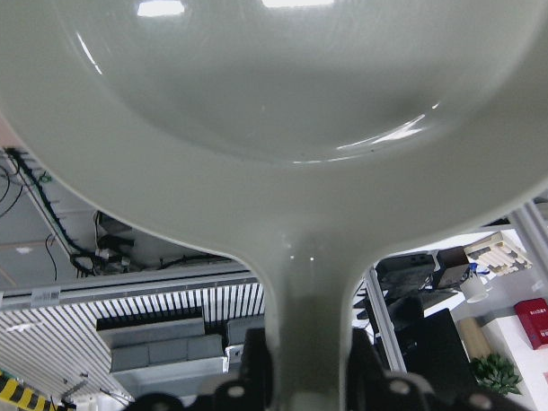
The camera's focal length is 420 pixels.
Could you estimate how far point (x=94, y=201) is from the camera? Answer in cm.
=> 14.4 cm, roughly.
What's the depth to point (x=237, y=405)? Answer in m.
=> Somewhere near 0.107 m.
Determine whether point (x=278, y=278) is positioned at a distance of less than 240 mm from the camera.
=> yes
